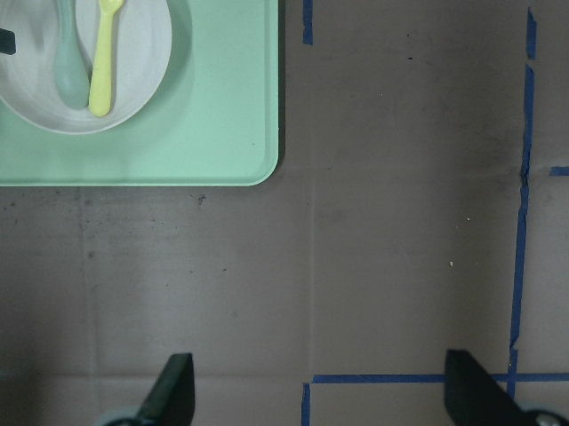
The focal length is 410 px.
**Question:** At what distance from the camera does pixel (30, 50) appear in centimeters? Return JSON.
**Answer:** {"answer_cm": 42.3}

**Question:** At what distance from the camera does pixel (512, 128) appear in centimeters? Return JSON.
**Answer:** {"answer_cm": 43.6}

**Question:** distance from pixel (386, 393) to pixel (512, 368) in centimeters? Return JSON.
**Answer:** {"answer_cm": 14.5}

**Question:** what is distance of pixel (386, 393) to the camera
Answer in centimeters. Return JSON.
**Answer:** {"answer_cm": 47.0}

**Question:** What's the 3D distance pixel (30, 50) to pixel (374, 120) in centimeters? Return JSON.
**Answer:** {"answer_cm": 36.4}

